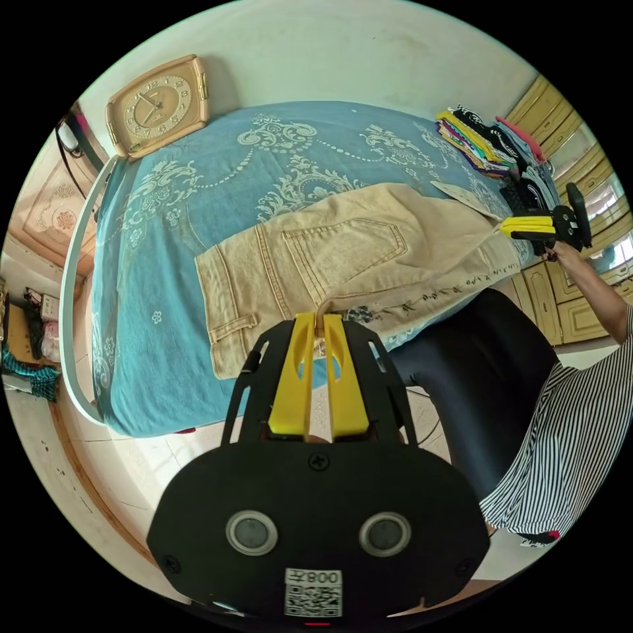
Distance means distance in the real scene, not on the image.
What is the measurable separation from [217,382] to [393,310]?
35.5 cm

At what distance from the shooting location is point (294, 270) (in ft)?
1.066

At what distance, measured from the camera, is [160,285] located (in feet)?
0.996

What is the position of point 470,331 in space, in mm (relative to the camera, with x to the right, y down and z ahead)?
(407, 25, 401)

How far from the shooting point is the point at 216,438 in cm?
82.5

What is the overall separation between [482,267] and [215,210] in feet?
2.443

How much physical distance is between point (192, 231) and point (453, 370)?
0.689m

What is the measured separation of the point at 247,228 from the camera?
13.79 inches

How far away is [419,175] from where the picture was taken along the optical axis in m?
0.463

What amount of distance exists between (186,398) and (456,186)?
1.045m

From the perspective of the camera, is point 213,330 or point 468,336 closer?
point 213,330

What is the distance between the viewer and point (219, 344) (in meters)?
0.284

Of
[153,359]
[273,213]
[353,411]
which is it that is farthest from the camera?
[273,213]

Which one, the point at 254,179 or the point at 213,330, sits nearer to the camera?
the point at 213,330

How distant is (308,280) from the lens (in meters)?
0.319

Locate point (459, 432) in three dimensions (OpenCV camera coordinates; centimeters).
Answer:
(33.2, 26.3, 31.6)

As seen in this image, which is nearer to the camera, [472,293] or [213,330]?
[213,330]

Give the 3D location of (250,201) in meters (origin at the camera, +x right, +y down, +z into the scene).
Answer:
(-0.162, -0.282, 0.364)

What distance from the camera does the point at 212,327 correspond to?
0.290 meters

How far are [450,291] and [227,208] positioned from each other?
558 mm

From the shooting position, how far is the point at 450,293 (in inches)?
14.69

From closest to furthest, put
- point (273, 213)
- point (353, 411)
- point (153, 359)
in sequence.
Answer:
point (353, 411) → point (153, 359) → point (273, 213)

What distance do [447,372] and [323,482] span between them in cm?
45.8
